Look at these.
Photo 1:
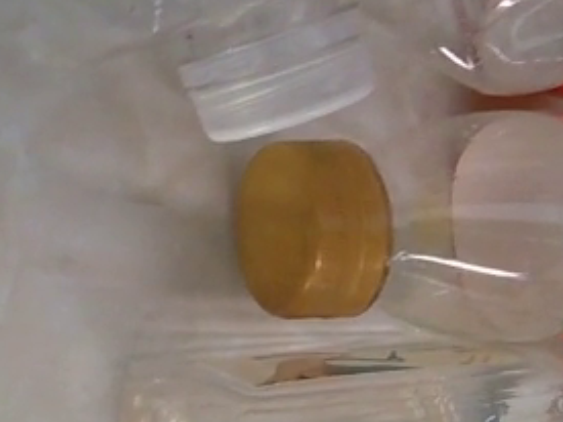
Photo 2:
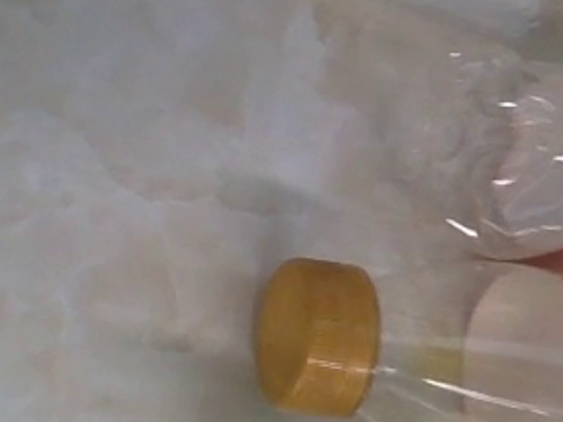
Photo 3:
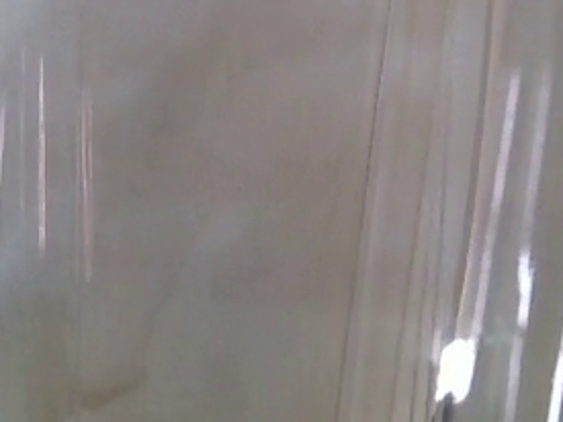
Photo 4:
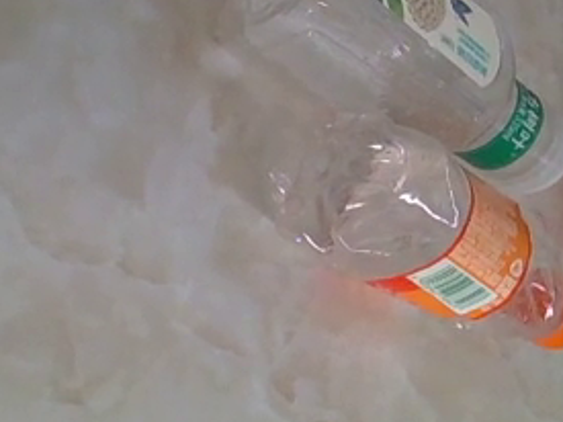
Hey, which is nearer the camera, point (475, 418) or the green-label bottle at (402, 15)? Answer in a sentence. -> Pretty sure it's the green-label bottle at (402, 15).
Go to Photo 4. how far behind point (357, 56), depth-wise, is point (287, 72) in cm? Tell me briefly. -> Approximately 4.2 centimetres.
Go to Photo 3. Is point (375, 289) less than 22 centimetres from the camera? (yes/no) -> yes
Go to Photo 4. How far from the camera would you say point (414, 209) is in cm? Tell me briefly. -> Close to 27.4 centimetres.
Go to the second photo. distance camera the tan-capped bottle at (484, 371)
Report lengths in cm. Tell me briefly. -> Depth: 25.2 centimetres.
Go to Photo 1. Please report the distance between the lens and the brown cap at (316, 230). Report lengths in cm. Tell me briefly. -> Somewhere near 16.8 centimetres.
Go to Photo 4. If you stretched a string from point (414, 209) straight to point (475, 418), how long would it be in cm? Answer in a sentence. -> My estimate is 13.5 centimetres.
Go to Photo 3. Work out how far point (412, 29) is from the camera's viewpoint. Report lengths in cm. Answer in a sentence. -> It's 14.0 centimetres away.
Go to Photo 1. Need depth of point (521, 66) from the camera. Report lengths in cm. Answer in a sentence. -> I'd say 20.3 centimetres.
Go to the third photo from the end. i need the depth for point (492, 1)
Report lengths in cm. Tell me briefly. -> 25.3 centimetres.
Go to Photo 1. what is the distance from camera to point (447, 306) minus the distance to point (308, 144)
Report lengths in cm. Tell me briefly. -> 3.9 centimetres farther.
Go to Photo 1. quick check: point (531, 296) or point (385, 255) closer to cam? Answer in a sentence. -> That's point (385, 255).
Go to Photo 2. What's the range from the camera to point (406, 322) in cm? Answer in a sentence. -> The depth is 26.0 centimetres.
